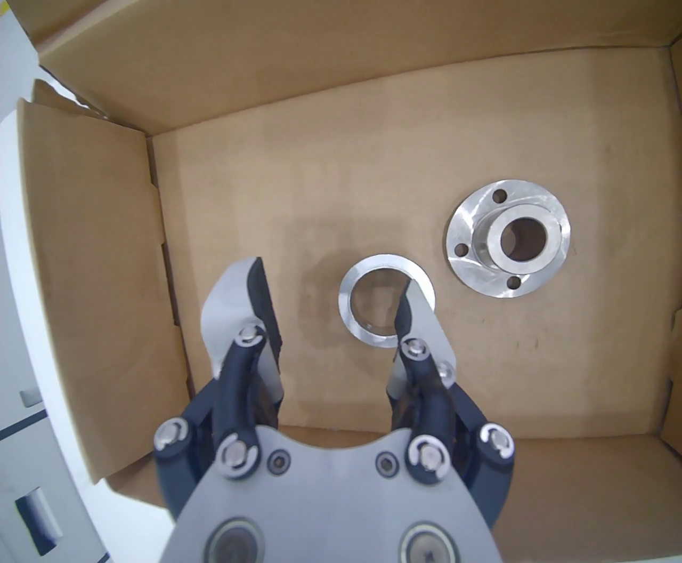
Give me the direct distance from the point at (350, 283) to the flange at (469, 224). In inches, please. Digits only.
2.5
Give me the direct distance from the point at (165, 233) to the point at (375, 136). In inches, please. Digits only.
5.8
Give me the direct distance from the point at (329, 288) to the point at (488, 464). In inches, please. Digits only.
4.1
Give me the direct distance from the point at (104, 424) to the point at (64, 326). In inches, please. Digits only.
2.3
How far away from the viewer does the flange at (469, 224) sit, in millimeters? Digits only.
121
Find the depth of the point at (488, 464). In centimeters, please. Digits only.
6.4
